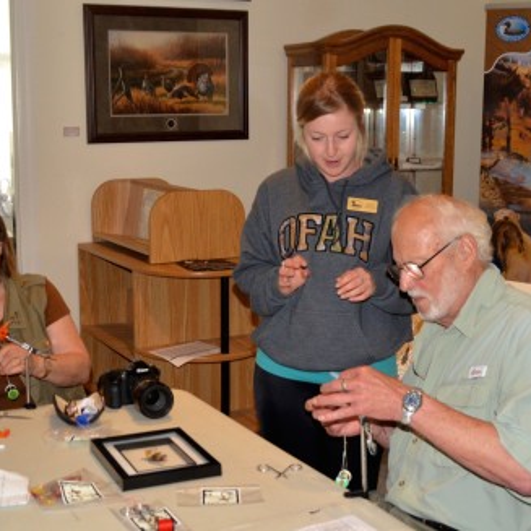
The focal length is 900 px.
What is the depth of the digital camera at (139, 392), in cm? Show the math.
Endpoints: (97, 390), (172, 390)
Physical size: about 19.5 cm
Size in pixels = 172 - 97 = 75 px
Distance from the camera = focal length * physical size / size in pixels = 900 * 19.5 / 75 = 234.0 cm
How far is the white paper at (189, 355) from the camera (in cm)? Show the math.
Endpoints: (160, 358), (219, 346)
Physical size: about 26.9 cm
Size in pixels = sqrt((219 - 160)^2 + (358 - 346)^2) = 60 px
Distance from the camera = focal length * physical size / size in pixels = 900 * 26.9 / 60 = 403.5 cm
